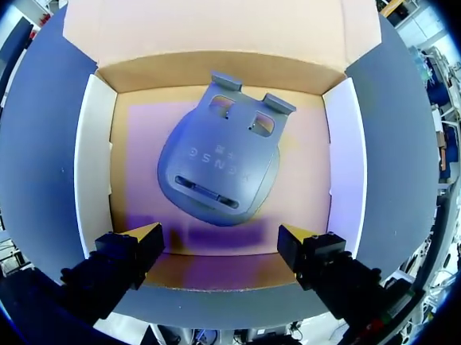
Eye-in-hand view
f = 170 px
- open gripper how much for the stand near (218,165)? (Unit: m) Roughly is fine.
- About 0.08 m across.
- Need depth of the open box near (95,162) from the camera. (Unit: m) Roughly is fine.
- Roughly 0.11 m.
- What distance is the stand near (218,165) from the camera at? (Unit: m) Roughly is fine.
- Close to 0.10 m.
